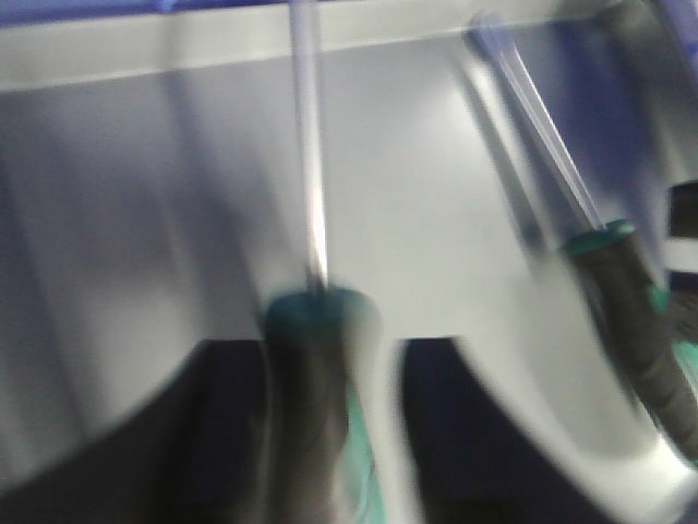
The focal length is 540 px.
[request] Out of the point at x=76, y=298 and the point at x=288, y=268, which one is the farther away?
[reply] The point at x=288, y=268.
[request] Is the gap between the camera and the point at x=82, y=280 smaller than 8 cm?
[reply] No.
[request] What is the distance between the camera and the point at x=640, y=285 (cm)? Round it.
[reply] About 22 cm.
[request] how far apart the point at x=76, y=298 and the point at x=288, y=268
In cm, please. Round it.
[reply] About 6 cm.
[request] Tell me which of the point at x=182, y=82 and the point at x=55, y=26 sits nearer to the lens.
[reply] The point at x=55, y=26.
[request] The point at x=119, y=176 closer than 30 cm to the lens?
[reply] Yes.
